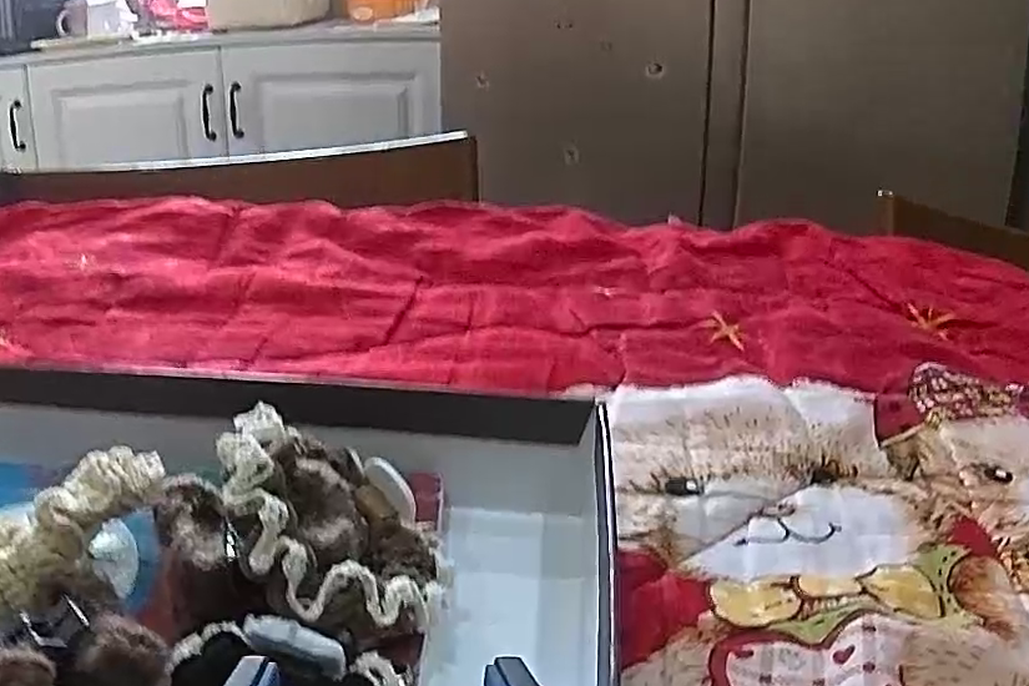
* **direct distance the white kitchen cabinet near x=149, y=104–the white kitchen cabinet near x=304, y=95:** 33cm
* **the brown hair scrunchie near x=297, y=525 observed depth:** 22cm
